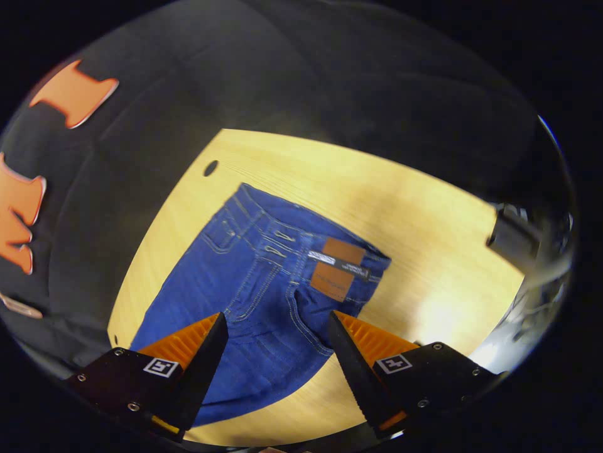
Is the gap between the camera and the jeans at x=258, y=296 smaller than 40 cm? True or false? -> true
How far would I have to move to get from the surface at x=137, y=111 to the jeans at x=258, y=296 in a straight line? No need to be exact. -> Looks like 53 cm.
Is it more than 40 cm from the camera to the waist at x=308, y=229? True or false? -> false
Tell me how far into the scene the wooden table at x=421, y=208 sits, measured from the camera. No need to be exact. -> 22 cm from the camera.
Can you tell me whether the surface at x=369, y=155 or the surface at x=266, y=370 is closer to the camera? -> I'd say the surface at x=266, y=370.
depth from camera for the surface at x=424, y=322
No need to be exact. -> Estimated at 16 cm.
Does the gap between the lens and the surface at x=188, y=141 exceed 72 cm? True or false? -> false
